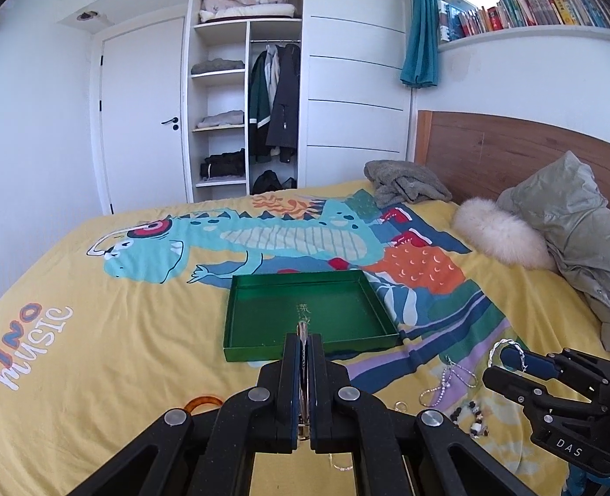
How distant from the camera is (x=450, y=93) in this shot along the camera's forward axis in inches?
44.48

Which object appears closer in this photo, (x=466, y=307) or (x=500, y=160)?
(x=466, y=307)

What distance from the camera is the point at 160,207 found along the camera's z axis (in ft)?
3.969

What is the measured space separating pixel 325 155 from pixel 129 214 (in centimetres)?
120.3

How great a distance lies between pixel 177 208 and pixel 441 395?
49.38 inches

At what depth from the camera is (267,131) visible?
62.82 inches

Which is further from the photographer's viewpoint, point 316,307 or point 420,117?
point 420,117

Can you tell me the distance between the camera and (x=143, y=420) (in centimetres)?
28.1

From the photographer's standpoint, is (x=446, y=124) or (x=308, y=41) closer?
(x=446, y=124)

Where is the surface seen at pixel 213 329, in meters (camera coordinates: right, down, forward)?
(-0.174, 0.152, 0.471)

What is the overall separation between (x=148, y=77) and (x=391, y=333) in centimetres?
251.6

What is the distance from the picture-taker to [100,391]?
0.304 metres

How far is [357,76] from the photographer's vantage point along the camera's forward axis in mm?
1427

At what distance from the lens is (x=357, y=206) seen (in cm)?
112.0

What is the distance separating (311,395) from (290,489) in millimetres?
286

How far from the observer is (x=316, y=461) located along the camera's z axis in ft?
0.868

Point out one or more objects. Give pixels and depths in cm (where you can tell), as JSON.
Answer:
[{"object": "chain necklace", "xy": [444, 384]}, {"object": "thin metal bangle", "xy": [304, 367]}, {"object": "grey jacket", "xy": [580, 230]}, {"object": "bead bracelet", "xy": [471, 417]}, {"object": "white fluffy cushion", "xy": [501, 234], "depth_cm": 52.7}, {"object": "green tray", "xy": [309, 316]}]

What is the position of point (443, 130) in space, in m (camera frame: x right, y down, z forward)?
(0.720, -0.629, 1.183)
